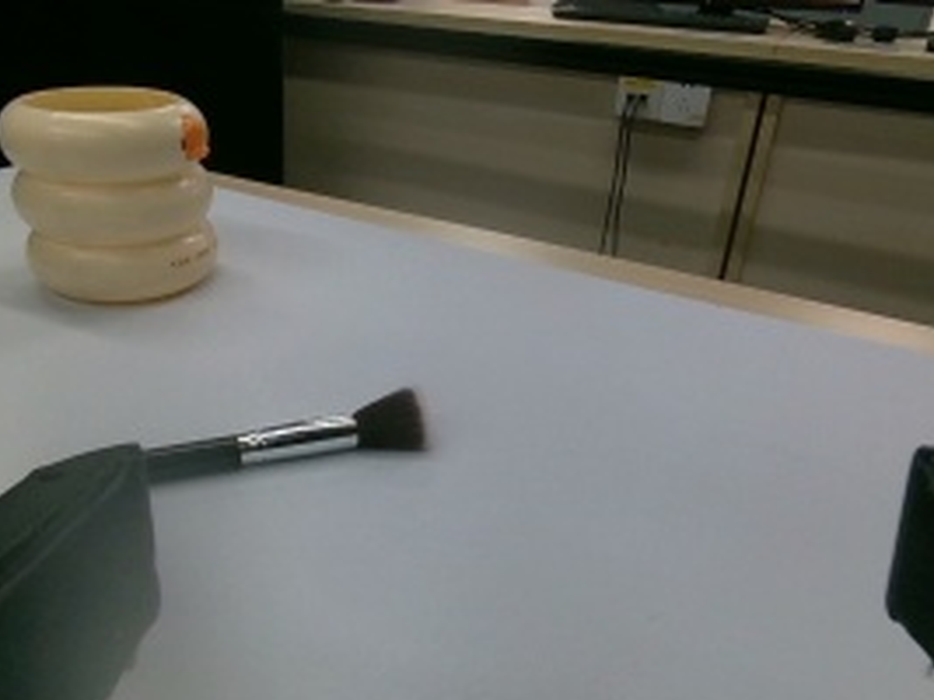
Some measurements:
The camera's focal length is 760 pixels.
**Question:** Would the cream ribbed holder located at (103, 145) be narrow enough to fit between fingers spread 7 centimetres apart?
**Answer:** No

**Question:** Someone wants to drag the cream ribbed holder located at (103, 145) to the shiny metal ferrule located at (316, 435). Do they drag it right or left in the picture?
**Answer:** right

**Question:** Express, in the camera's frame, the shift needed to bring the cream ribbed holder located at (103, 145) to the location of the makeup brush located at (386, 425): left/right, up/down, forward/back. Measure in cm. Count right and up and forward as positive.
**Answer:** (14.3, -13.5, -6.2)

**Question:** In the image, should the shiny metal ferrule located at (316, 435) move up or down to reach the cream ribbed holder located at (103, 145)?
**Answer:** up

